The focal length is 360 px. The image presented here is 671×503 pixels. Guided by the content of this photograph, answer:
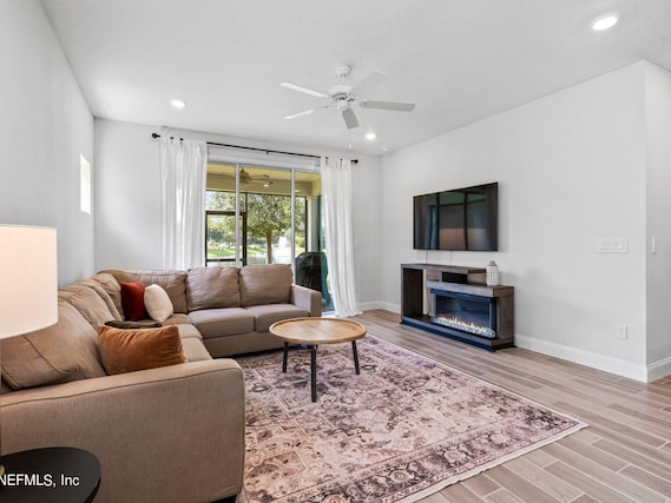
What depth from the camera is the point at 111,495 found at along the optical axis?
129 centimetres

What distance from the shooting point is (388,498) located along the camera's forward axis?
1.66m

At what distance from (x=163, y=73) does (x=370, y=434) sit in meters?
3.34

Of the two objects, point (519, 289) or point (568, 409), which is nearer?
point (568, 409)

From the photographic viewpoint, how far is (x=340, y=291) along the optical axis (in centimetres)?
572

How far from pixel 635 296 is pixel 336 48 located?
3198mm

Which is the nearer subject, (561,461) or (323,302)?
(561,461)

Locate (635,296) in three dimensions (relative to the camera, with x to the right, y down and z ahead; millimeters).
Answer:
(2527, 379, 3098)

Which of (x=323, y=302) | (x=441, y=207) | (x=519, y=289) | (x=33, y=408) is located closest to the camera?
(x=33, y=408)

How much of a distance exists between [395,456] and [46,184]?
109 inches

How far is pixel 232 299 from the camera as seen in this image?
4045mm

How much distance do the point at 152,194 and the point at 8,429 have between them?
3842mm

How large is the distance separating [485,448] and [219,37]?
322cm

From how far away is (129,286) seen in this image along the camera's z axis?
3.32 metres

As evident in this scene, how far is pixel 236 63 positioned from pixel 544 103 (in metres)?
3.08

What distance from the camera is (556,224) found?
3.68 m

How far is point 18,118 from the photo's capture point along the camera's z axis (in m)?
1.87

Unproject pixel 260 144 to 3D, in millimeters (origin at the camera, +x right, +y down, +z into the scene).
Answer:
(-1115, -1575, 5238)

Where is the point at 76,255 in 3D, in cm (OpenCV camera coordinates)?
(-242, 3, 328)

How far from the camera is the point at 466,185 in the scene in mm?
4674

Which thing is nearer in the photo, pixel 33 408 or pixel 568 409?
pixel 33 408

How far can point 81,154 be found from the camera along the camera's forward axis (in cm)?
351

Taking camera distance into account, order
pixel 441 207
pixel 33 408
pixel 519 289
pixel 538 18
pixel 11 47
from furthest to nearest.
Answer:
pixel 441 207
pixel 519 289
pixel 538 18
pixel 11 47
pixel 33 408
